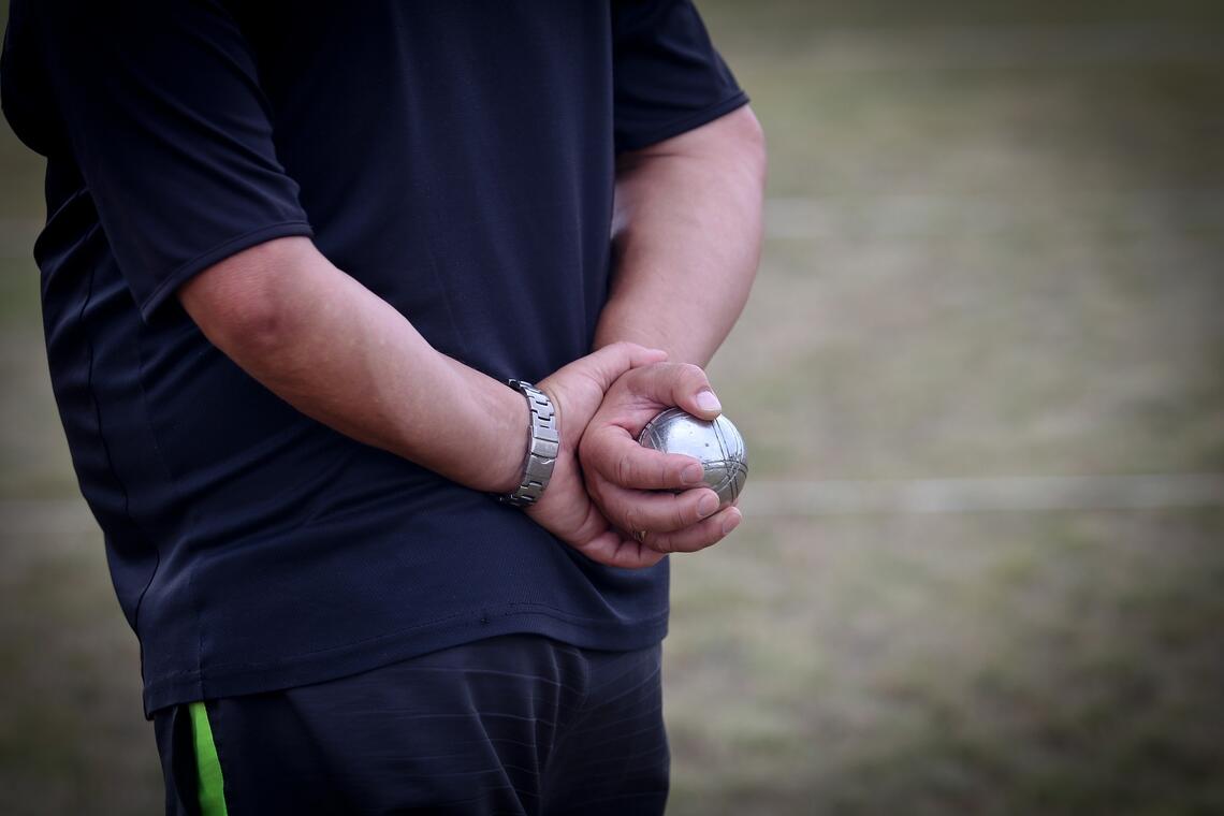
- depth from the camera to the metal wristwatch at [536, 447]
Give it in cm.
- 134.3 cm
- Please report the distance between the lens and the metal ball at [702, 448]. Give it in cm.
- 136.0 cm
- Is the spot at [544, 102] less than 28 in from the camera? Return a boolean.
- False
